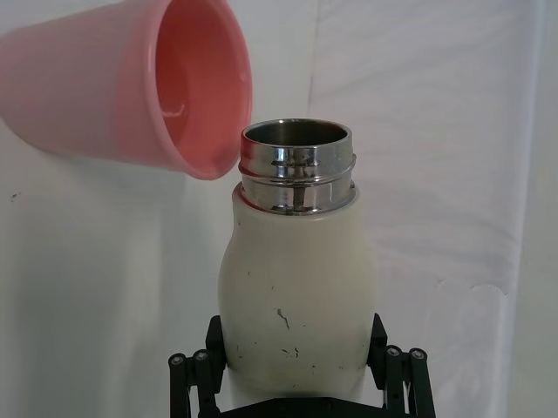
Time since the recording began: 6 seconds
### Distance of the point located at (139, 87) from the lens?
Around 9.7 centimetres.

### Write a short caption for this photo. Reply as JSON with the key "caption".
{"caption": "A gripper holding an open cream bottle beside a pink cup"}

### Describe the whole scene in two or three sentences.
A black gripper holds a cream-coloured bottle with a shiny metal neck and an open top. A pink cup lies tilted at the upper left, its opening close to the bottle's neck. The background is plain and whitish.

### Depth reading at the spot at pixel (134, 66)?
Around 9.6 centimetres.

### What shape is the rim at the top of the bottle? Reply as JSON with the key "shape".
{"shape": "round"}

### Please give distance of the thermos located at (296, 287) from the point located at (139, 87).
Around 8.1 centimetres.

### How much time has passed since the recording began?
6 seconds have passed since the recording began.

